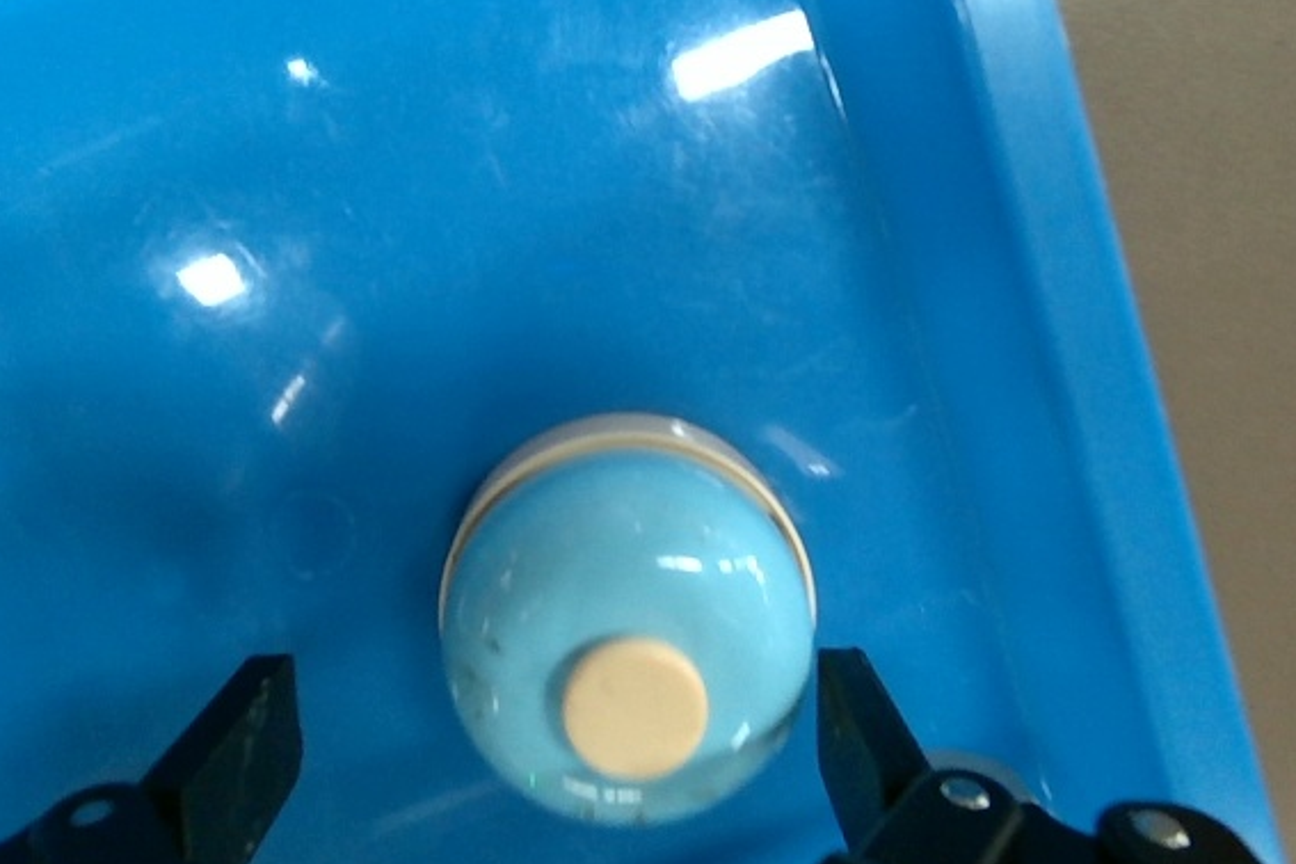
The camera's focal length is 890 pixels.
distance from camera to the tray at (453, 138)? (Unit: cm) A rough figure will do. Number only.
15
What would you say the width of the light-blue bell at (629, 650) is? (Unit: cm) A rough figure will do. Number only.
6
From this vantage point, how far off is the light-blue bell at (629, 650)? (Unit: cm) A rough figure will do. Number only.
12
